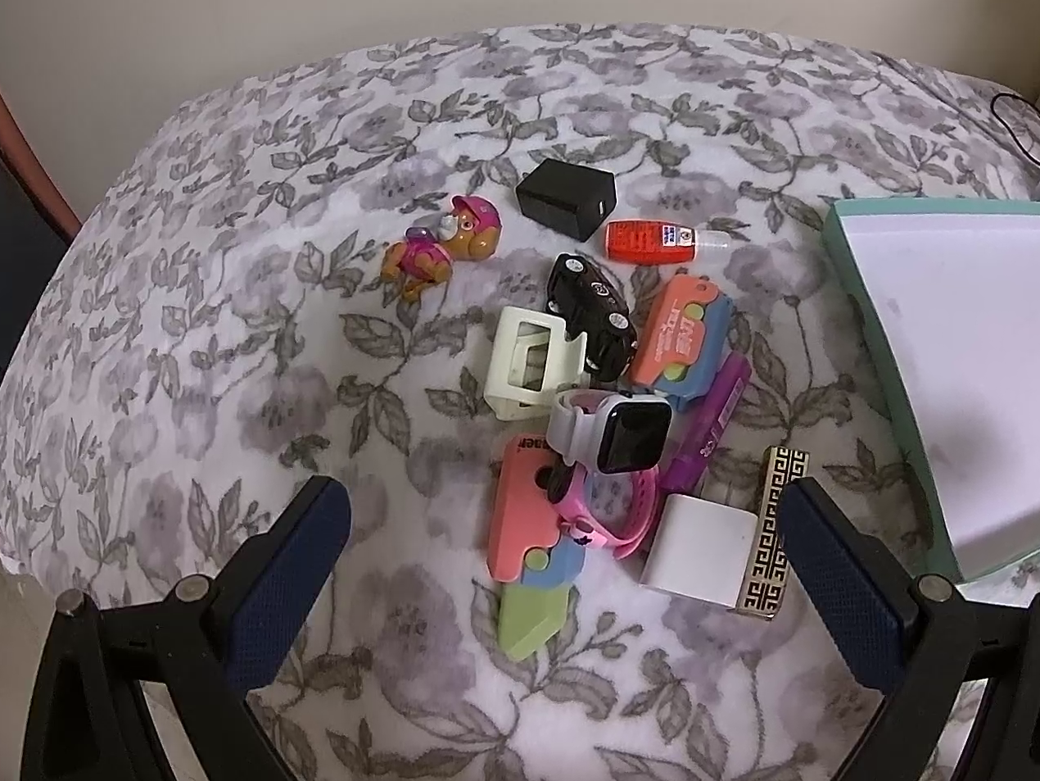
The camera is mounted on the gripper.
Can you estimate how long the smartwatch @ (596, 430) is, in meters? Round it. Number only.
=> 0.05
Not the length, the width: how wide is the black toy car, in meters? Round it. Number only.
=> 0.03
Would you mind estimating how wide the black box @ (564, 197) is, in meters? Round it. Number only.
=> 0.06
